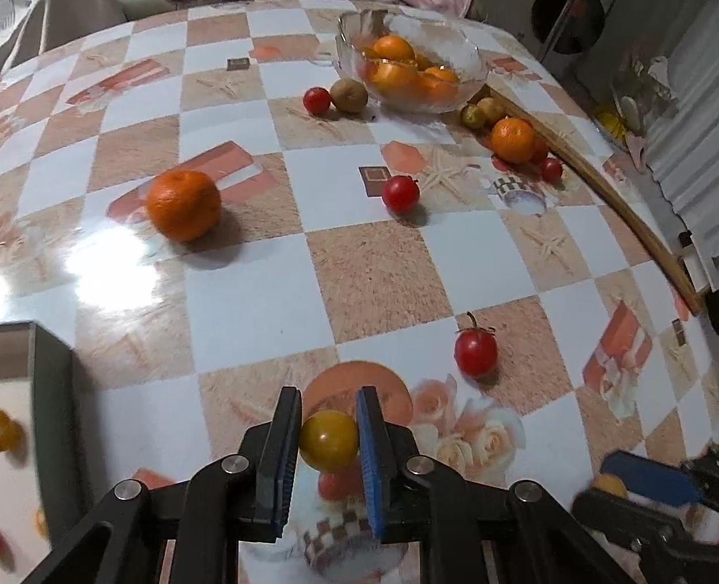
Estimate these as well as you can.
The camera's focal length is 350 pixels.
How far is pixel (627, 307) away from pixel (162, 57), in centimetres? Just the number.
46.2

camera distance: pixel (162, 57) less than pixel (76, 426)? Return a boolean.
false

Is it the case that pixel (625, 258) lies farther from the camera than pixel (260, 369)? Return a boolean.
true

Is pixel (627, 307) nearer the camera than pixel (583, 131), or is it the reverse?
pixel (627, 307)

